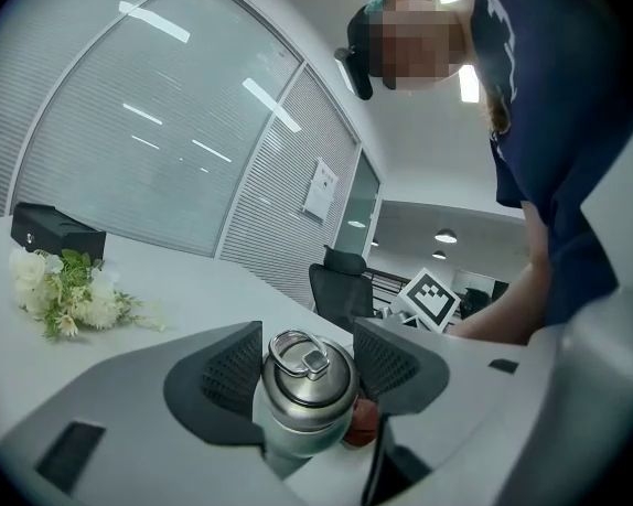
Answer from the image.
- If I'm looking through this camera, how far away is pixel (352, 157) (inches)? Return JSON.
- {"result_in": 64}
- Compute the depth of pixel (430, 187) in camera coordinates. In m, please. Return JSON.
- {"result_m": 2.16}
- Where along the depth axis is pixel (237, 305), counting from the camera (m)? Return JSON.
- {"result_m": 0.39}
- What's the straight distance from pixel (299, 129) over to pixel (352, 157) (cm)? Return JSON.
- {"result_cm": 81}
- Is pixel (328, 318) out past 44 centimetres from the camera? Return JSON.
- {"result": true}
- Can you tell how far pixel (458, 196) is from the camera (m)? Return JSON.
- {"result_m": 1.95}
